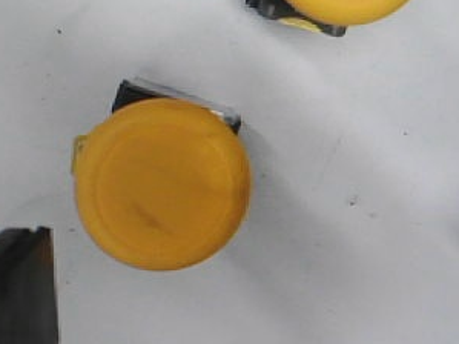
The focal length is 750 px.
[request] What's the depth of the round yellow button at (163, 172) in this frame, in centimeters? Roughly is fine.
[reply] The round yellow button at (163, 172) sits about 16 cm away.
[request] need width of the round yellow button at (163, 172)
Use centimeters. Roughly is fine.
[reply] The round yellow button at (163, 172): about 4 cm.
